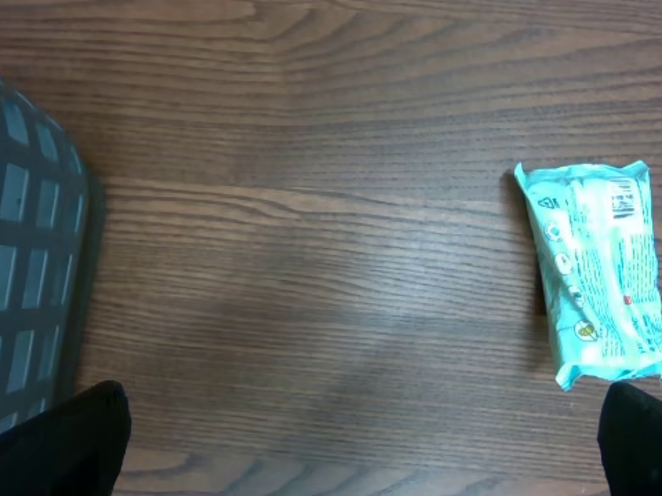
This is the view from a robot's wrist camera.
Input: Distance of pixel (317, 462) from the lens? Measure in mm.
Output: In this image, the depth of pixel (317, 462) is roughly 267 mm.
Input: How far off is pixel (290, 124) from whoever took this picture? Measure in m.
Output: The camera sees pixel (290, 124) at a depth of 0.288 m.
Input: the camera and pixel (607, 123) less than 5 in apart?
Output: No
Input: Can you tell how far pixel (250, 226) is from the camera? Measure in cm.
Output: Pixel (250, 226) lies at roughly 28.3 cm from the camera.
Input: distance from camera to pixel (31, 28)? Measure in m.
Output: Pixel (31, 28) sits 0.303 m from the camera.
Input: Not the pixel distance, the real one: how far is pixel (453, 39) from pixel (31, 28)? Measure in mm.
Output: From pixel (453, 39) to pixel (31, 28) it is 276 mm.
